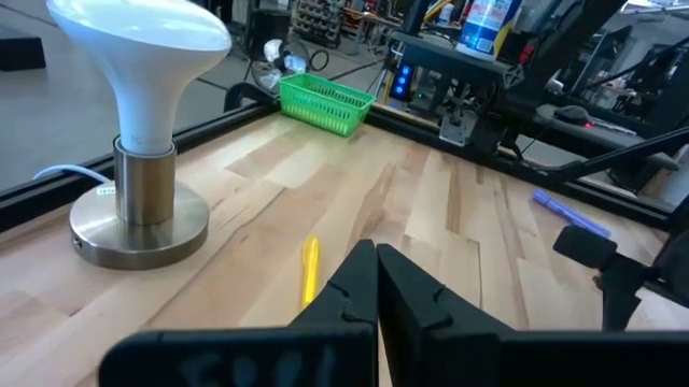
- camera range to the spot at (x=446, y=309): 2.6 inches
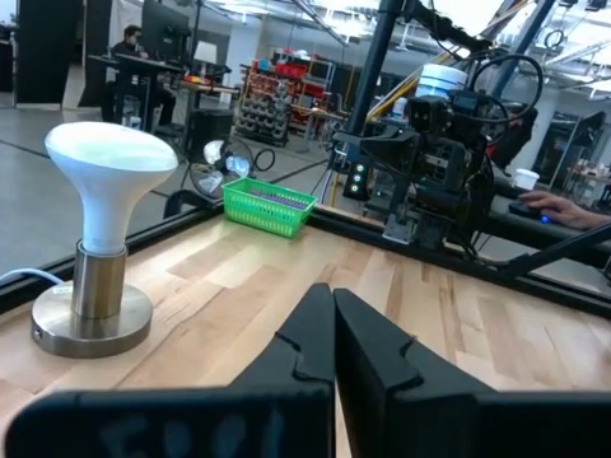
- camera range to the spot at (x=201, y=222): 19.5 inches
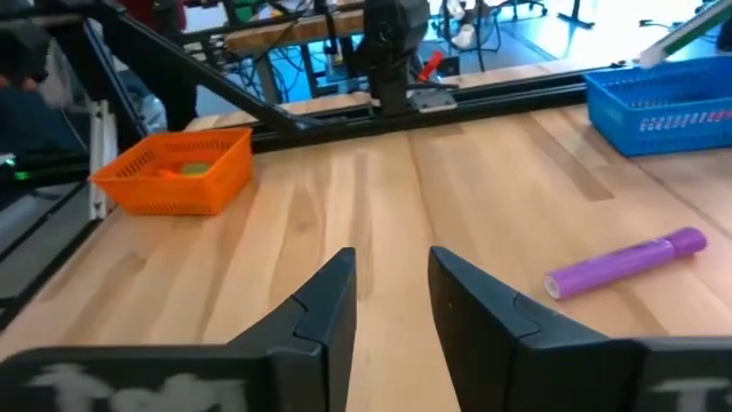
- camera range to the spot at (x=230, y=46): 56.3 inches
